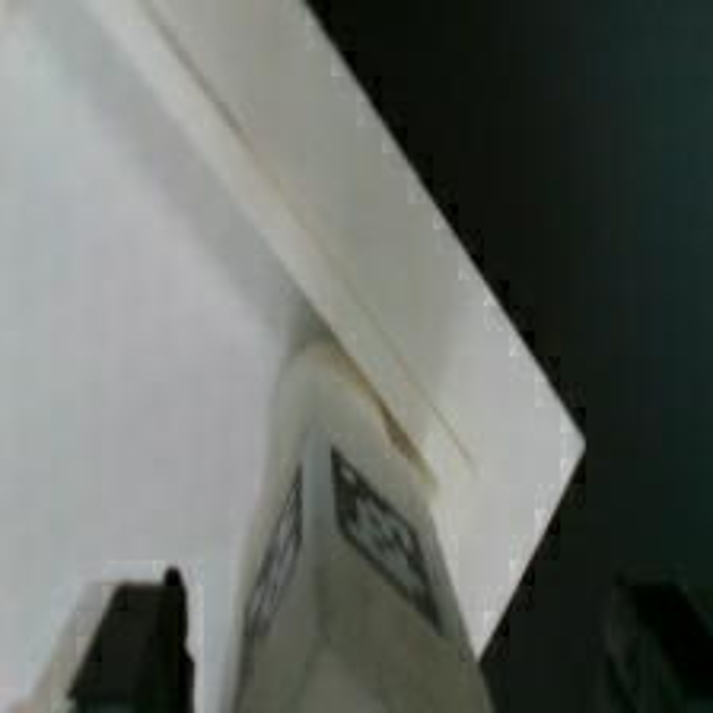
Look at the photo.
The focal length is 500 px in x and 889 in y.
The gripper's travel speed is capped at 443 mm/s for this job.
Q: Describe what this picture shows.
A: A blurry close-up of an off-white object with black-and-white coded markers, next to a raised strip on a white surface whose corner stands out against a dark background.
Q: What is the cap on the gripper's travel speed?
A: 443 mm/s
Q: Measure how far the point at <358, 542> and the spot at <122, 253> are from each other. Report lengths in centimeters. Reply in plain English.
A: Estimated: 8.6 centimeters.
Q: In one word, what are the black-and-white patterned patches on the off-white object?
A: Markers
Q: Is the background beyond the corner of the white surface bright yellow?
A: No, it's dark.
